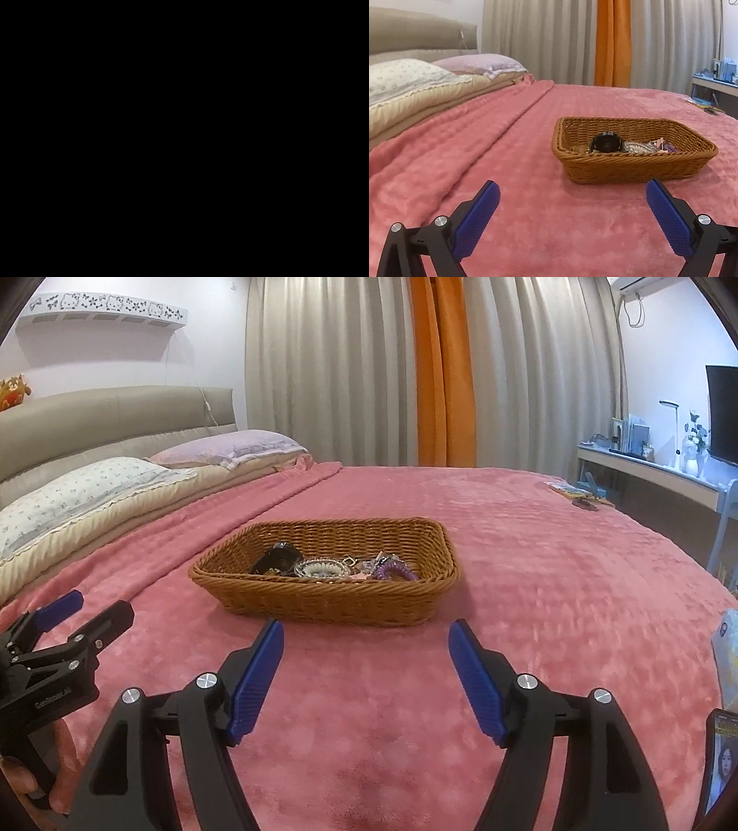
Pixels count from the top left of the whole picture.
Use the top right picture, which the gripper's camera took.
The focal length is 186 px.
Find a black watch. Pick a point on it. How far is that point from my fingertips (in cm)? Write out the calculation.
Where the fingertips would meet: pixel (572, 178), depth ~ 13.1 cm
Black watch: pixel (606, 141), depth ~ 32.0 cm
Forward = object depth - fingertip depth = 32.0 - 13.1 = 18.9 cm
Right of the fingertips ~ 5.8 cm
Down from the fingertips ~ -1.4 cm
Total distance = sqrt(forward**2 + right**2 + down**2) = sqrt(18.9**2 + 5.8**2 + (-1.4)**2) = 19.8 cm
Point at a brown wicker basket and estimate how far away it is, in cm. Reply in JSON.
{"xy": [634, 169], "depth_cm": 25.1}
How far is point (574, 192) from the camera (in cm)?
25.3
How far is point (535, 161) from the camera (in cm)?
32.9
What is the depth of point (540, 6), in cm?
173.0
